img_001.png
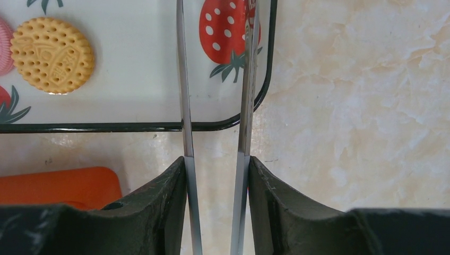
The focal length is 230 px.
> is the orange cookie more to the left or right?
Left.
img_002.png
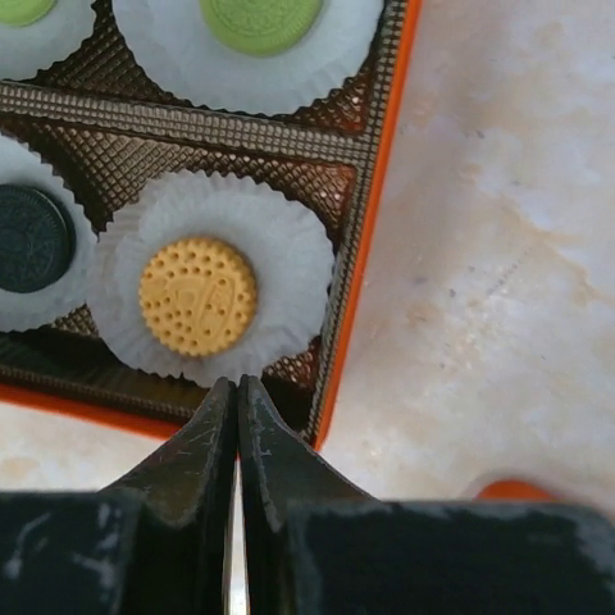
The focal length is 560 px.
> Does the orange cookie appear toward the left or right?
Left.
